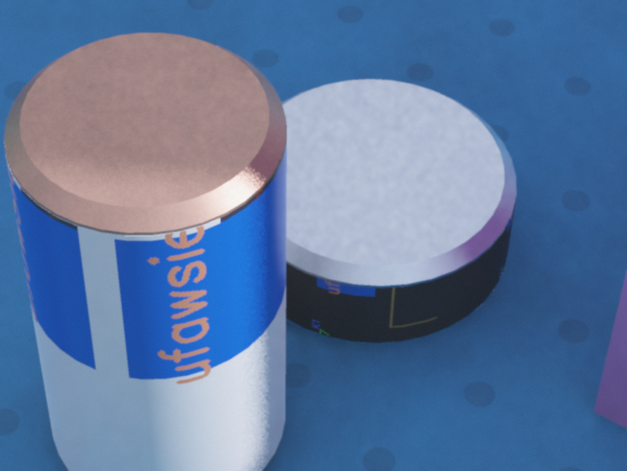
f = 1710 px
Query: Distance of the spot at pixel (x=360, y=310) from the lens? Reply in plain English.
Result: That's 0.492 m.
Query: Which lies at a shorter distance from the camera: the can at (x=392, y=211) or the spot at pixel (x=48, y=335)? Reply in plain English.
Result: It's the spot at pixel (x=48, y=335).
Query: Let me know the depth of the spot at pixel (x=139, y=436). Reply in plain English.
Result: The depth is 0.437 m.
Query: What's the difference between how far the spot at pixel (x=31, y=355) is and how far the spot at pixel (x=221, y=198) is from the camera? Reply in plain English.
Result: 0.121 m farther.
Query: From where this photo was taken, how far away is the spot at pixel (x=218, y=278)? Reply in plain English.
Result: That's 0.398 m.
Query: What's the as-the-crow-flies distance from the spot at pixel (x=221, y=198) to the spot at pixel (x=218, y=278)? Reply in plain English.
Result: Roughly 0.024 m in a straight line.
